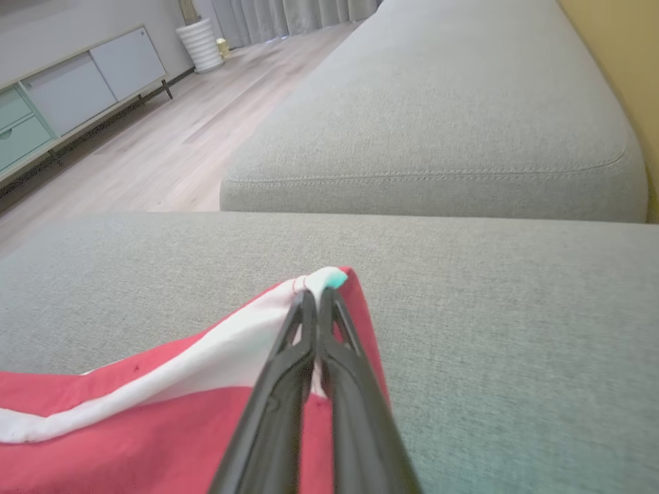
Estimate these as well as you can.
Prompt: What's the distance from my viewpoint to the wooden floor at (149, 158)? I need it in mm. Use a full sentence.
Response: The distance between the lens and the wooden floor at (149, 158) is 1725 mm.

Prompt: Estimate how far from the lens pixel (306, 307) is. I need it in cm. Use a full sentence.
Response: Relative to the camera, pixel (306, 307) sits at a depth of 9.5 cm.

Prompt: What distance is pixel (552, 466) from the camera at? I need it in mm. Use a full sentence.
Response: The estimated depth of pixel (552, 466) from the camera is 126 mm.

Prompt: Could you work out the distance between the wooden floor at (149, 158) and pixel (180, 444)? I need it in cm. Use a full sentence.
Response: The segment joining the wooden floor at (149, 158) and pixel (180, 444) has a length of 188.7 cm.

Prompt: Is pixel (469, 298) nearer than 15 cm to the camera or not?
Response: no

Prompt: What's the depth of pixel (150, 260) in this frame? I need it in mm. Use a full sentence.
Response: The z-distance from the camera to pixel (150, 260) is 317 mm.

